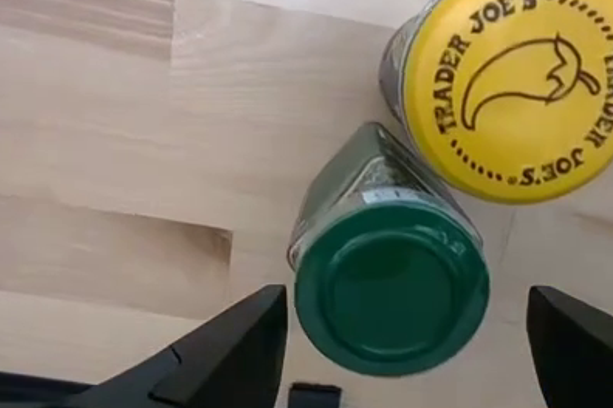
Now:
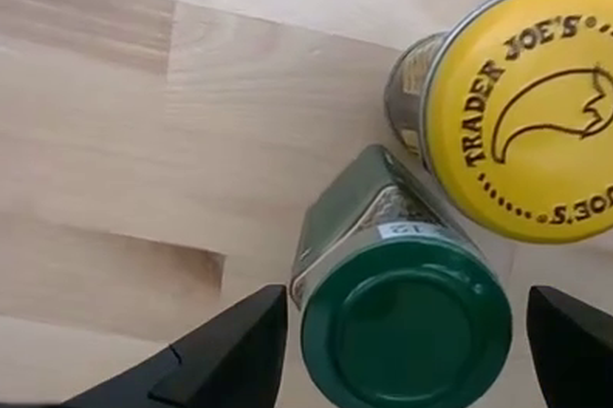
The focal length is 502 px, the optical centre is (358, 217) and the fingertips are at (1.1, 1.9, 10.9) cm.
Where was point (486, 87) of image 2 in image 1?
[454, 59]
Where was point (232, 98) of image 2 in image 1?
[234, 81]
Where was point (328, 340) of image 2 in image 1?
[319, 298]
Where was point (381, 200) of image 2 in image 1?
[369, 170]
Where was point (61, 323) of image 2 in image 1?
[81, 300]
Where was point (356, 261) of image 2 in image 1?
[342, 225]
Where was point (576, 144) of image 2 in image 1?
[541, 110]
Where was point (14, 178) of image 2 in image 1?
[33, 165]
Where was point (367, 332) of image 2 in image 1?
[355, 289]
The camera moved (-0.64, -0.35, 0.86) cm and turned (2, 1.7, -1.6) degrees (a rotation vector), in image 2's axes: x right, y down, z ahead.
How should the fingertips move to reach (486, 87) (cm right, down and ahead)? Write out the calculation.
Match in image 1: (454, 59)
Lens distortion: small
Corrected for the turn = (454, 59) rotated by (-2, -1.7, 1.6) degrees = (442, 81)
Parallax in x = 442 - 486 = -44 px
Pixels from centre = 442 - 358 = 84 px
Depth = (focal length · move right - pixels from centre · move ahead) / parallax = (502 · (-0.64) - 84 · 0.86) / (-44) = (-321.28 - 72.24) / (-44) = -393.52 / (-44) = 8.9 cm
Right of the camera = (x - centre x) · depth / focal length = (486 - 358) · 8.9 / 502 = 2.3 cm
Down from the camera = (y - centre y) · depth / focal length = (87 - 217) · 8.9 / 502 = -2.3 cm
From the fingertips = (right, down, depth) - fingertips = (2.3, -2.3, 8.9) - (1.1, 1.9, 10.9) = (1.2, -4.2, -2.0) cm
Would closing now pinch that exact spot? no
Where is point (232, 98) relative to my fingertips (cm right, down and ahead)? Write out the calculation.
Match in image 1: (234, 81)
Lens distortion: small
Corrected for the turn = (234, 81) rotated by (-2, -1.7, 1.6) degrees = (223, 95)
Parallax in x = 223 - 232 = -9 px, too small to triangulate
Depth by eye ≈ 19.4 cm
Right of the camera = (x - centre x) · depth / focal length = (232 - 358) · 19.4 / 502 = -4.9 cm
Down from the camera = (y - centre y) · depth / focal length = (98 - 217) · 19.4 / 502 = -4.6 cm
From the fingertips = (right, down, depth) - fingertips = (-4.9, -4.6, 19.4) - (1.1, 1.9, 10.9) = (-6.0, -6.5, 8.5) cm
Would closing now pinch that exact spot? no
